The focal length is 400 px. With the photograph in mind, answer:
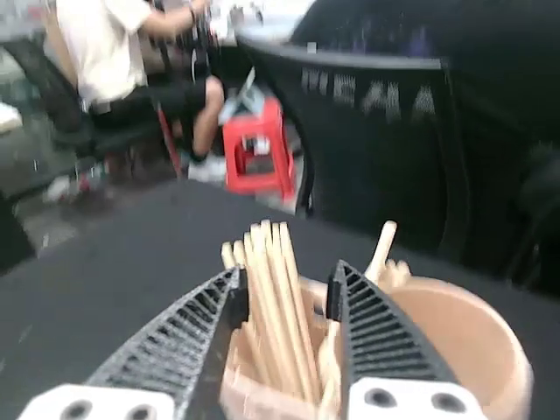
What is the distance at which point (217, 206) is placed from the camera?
55.7cm

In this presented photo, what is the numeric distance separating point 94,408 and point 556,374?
0.354 m

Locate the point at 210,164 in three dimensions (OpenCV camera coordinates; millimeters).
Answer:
(-298, -181, 1835)

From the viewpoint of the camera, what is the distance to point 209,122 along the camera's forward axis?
5.608ft

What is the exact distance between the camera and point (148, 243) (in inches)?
20.43

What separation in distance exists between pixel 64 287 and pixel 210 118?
130.4 centimetres

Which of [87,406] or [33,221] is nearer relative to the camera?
[87,406]

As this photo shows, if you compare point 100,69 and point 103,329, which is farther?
point 100,69

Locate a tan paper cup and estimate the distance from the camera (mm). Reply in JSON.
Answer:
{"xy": [455, 342], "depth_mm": 201}

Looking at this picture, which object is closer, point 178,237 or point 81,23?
point 178,237

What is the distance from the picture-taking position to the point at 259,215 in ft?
1.723

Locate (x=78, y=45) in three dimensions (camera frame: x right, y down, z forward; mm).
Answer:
(-725, -586, 1471)

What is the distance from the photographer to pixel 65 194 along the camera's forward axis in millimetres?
1945

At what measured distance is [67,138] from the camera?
1.542 metres

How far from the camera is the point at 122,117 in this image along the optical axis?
1.602 meters

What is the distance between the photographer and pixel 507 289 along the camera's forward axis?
373 millimetres

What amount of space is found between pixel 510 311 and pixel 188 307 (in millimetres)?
347

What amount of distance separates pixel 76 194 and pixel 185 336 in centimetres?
206.3
